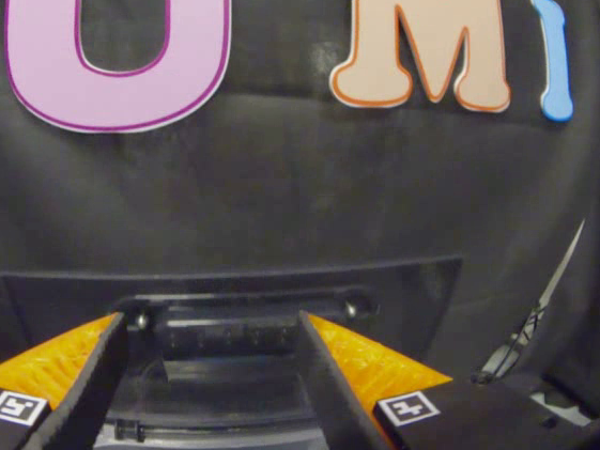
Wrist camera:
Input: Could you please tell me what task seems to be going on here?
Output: The open gripper seems to be approaching some colourful letters laid out on a dark surface, perhaps to handle or arrange them.
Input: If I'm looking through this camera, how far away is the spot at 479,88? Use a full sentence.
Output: The estimated depth of the spot at 479,88 from the camera is 39.6cm.
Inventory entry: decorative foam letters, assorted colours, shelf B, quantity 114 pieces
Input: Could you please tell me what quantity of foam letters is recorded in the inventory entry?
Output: The entry records 114 pieces.
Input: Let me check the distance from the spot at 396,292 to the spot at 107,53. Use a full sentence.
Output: As the crow flies, the spot at 396,292 to the spot at 107,53 is 37.1cm.
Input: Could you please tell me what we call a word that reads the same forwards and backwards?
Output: A palindrome
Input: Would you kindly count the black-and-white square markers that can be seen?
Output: Two markers
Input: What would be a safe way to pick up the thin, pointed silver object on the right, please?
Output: By the end away from its point
